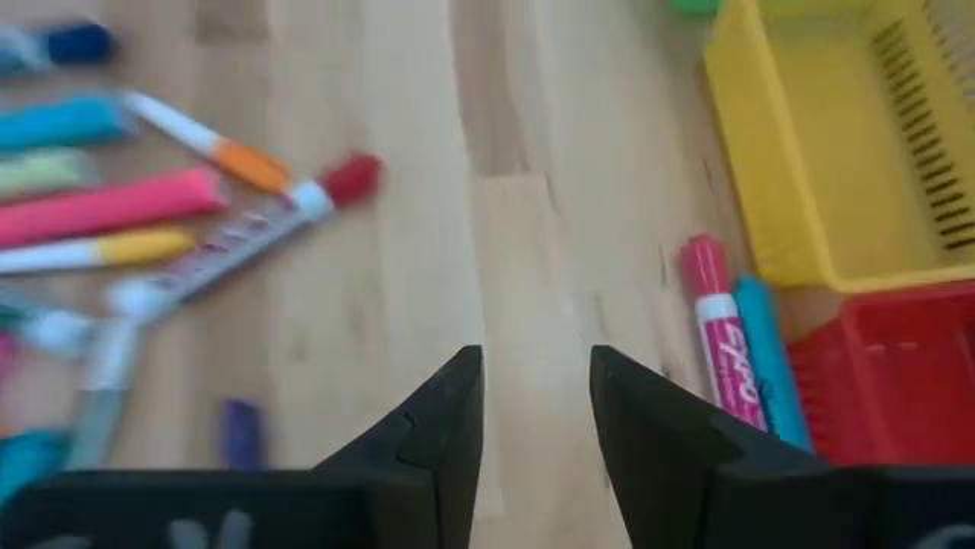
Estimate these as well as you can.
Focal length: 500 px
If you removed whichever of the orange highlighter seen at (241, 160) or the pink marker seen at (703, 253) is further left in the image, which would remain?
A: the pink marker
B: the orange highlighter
A
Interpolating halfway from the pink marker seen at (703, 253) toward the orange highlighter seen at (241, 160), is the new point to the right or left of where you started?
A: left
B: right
A
